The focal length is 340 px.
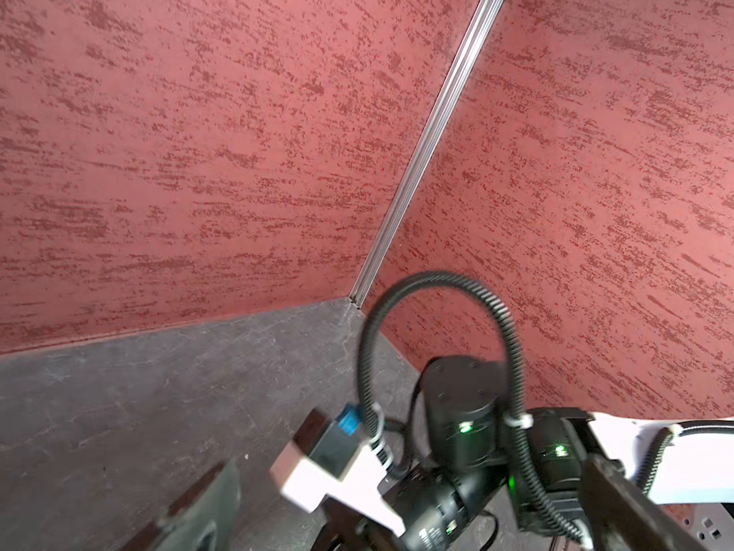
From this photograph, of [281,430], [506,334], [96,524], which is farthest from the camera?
[281,430]

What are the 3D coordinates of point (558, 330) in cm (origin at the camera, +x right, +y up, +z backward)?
(41.8, -11.1, -70.1)

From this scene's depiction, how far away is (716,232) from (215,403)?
2.903 ft

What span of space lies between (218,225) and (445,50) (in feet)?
1.93

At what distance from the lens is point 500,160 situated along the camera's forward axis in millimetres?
762

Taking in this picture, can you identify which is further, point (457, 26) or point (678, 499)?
point (457, 26)

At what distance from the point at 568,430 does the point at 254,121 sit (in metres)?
0.58

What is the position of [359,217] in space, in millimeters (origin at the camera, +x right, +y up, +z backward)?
(-12, 138, -887)

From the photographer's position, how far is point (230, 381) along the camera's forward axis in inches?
25.20

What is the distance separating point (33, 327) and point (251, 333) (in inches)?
12.27

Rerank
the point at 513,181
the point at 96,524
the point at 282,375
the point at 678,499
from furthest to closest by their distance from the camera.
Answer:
the point at 513,181, the point at 282,375, the point at 96,524, the point at 678,499

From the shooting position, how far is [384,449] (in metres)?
0.24

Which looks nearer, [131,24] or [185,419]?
[131,24]

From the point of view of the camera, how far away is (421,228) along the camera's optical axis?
3.015ft

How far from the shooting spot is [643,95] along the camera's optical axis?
1.894ft

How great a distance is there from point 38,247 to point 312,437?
0.50m

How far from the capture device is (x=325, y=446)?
0.22 metres

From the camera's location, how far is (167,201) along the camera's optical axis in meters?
0.57

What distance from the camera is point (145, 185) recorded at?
0.54 m

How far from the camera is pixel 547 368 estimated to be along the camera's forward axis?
0.72m

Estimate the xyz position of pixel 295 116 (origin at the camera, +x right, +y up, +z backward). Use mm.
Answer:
(-118, 256, -617)

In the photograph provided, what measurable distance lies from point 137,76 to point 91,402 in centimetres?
41.1

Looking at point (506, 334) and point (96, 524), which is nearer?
point (506, 334)
